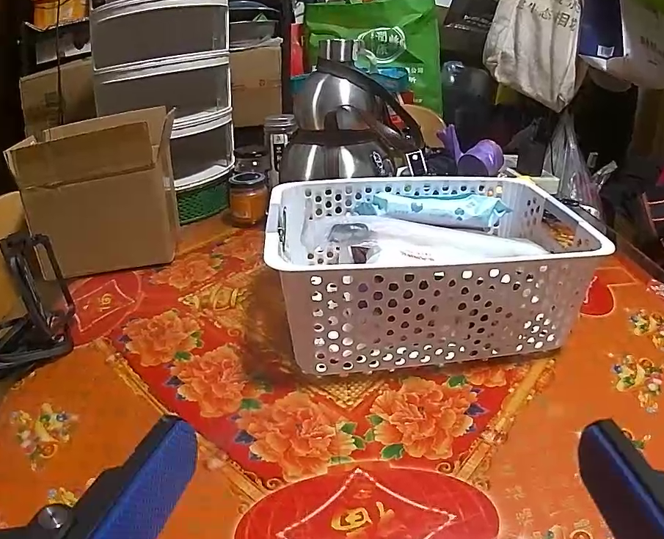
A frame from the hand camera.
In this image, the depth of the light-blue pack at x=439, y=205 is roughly 43.5 centimetres.
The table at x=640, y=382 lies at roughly 36.0 centimetres from the camera.
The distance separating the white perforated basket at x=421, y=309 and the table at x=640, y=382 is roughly 24.7 centimetres.
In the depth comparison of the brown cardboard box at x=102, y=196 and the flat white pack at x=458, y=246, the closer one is the flat white pack.
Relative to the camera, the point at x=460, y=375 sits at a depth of 39.6 centimetres.
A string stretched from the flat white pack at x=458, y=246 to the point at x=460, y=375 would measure 11.9 centimetres.
